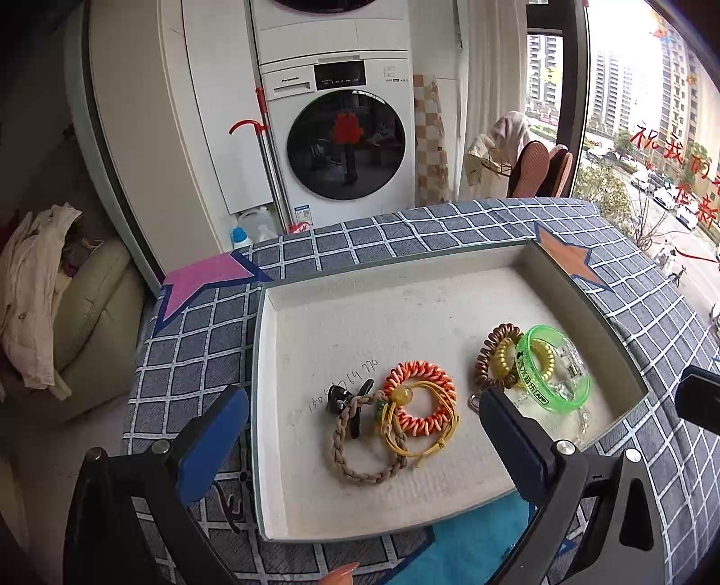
Question: Now determine: pixel (549, 444) or pixel (492, 456), which is farther from the camera?
(a) pixel (492, 456)
(b) pixel (549, 444)
Answer: a

Question: Distance from pixel (549, 444) to pixel (479, 305)?
(a) 13.7 cm
(b) 9.6 cm
(c) 19.4 cm
Answer: c

Question: Does the camera see pixel (304, 417) at a greater distance than pixel (339, 205)?
(a) No
(b) Yes
Answer: a

